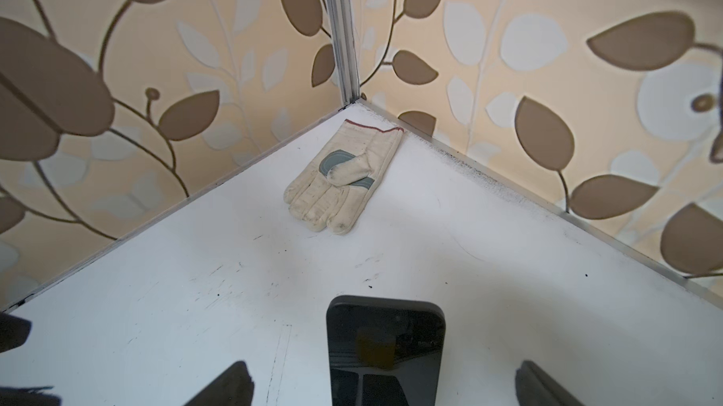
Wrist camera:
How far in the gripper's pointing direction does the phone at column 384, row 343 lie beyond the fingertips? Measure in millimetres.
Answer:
60
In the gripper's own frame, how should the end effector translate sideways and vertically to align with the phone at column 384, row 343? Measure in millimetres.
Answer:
right by 3, down by 51
